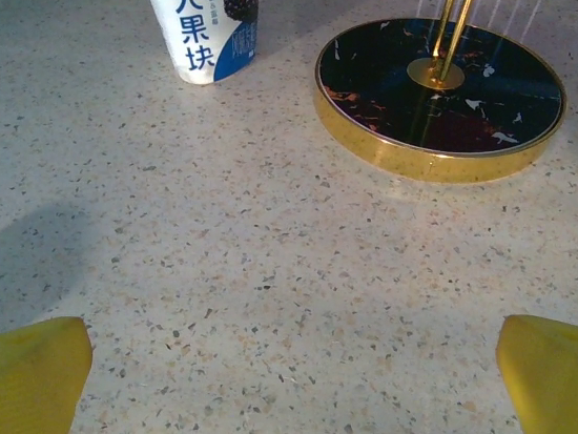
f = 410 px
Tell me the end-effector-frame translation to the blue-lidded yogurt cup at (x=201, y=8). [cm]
left: 5.3 centimeters, up: 5.9 centimeters and forward: 19.8 centimeters

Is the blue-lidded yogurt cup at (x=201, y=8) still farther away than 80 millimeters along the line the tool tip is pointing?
yes

